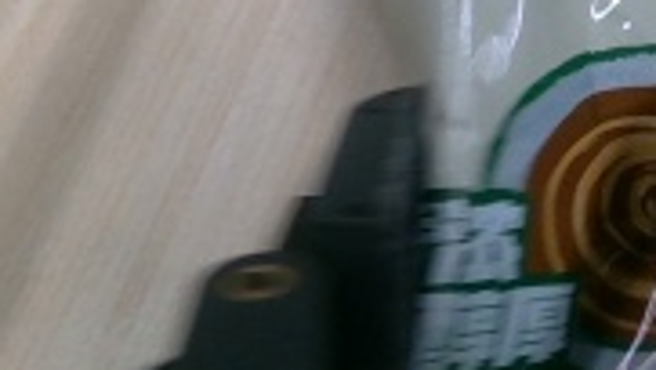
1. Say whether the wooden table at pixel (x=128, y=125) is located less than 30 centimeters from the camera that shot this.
yes
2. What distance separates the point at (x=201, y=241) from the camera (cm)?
about 11.6 centimeters
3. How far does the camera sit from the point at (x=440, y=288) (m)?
about 0.078 meters
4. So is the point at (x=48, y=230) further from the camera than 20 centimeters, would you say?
no
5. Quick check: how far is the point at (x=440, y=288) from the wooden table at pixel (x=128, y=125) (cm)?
about 6.2 centimeters
